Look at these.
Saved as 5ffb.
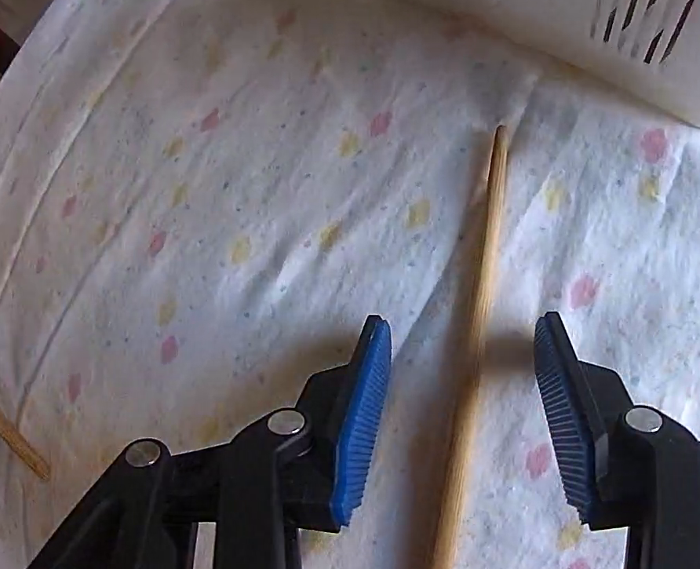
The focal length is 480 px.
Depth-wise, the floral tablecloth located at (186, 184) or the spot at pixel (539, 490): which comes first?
The spot at pixel (539, 490) is nearer.
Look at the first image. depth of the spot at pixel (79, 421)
167 mm, roughly.
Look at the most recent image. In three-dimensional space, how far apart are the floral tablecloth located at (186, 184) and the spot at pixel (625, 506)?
164 mm or so.
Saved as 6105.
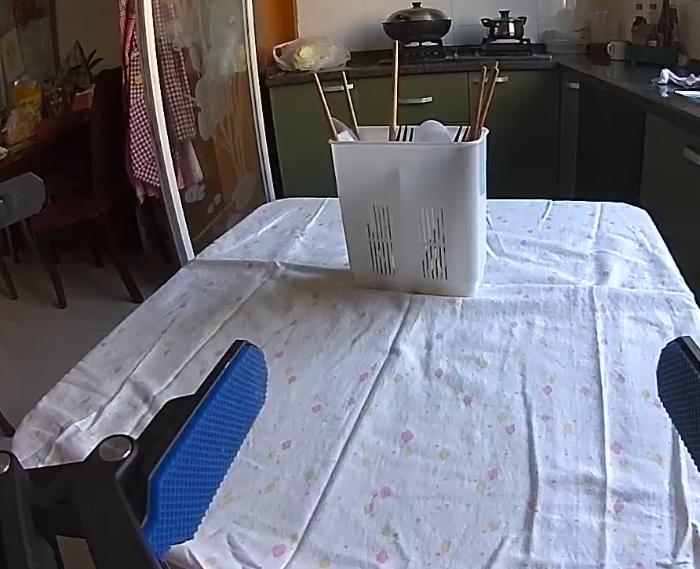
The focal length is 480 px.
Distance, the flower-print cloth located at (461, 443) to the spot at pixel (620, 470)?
Approximately 109 mm.
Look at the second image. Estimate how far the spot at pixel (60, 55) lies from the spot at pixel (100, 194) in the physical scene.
Estimated: 1689 mm.
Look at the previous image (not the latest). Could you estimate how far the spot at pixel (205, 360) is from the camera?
About 154 mm.
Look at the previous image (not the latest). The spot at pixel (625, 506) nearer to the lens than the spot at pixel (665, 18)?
yes
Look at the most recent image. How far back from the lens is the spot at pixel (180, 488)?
The depth is 81 mm.
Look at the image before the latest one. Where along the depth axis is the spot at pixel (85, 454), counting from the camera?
The spot at pixel (85, 454) sits about 164 mm away.
